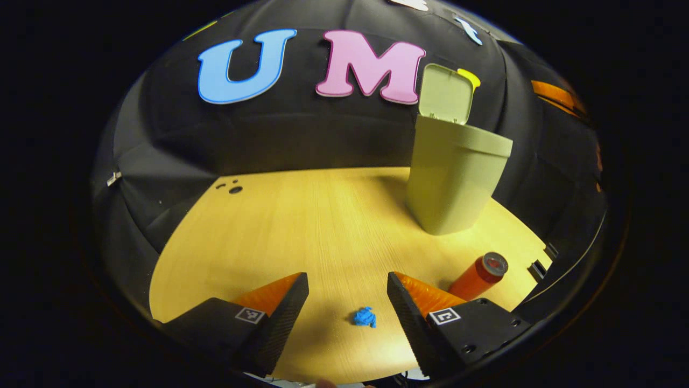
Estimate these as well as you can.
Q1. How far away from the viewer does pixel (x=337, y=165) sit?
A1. Around 642 millimeters.

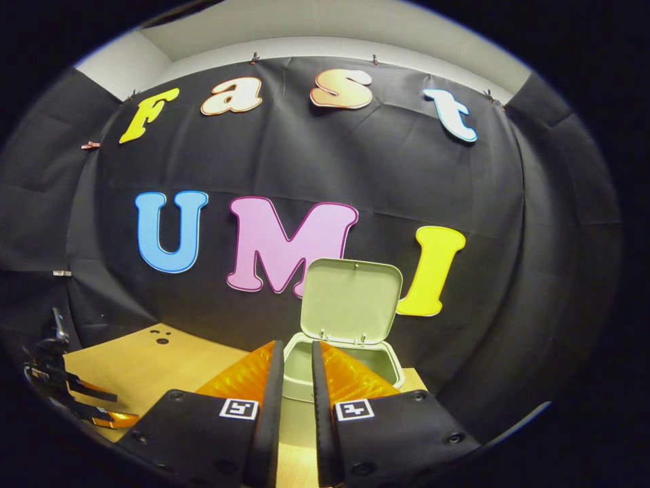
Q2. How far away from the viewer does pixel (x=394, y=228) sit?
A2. Around 552 millimeters.

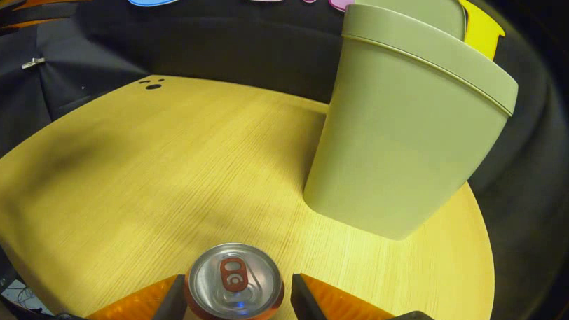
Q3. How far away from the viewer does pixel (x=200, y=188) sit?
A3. Around 300 millimeters.

